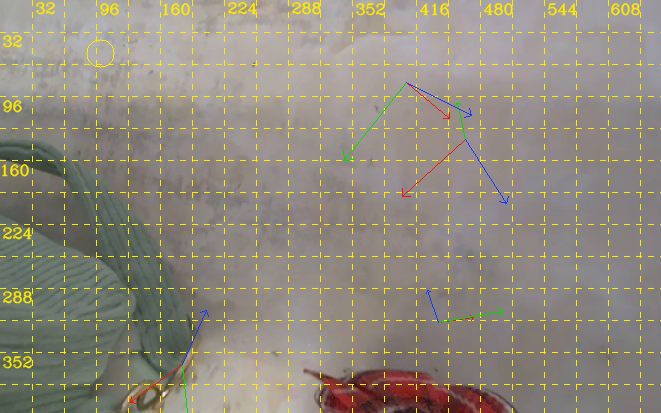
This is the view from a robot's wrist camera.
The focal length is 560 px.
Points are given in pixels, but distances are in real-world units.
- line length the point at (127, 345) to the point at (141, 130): 82 millimetres.
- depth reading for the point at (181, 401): 197 millimetres.
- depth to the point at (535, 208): 195 millimetres.
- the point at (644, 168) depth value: 193 millimetres.
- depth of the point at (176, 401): 198 millimetres.
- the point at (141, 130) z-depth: 221 millimetres.
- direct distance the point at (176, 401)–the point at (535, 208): 136 millimetres.
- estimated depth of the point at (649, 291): 186 millimetres.
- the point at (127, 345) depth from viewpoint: 200 millimetres.
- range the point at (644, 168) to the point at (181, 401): 165 millimetres.
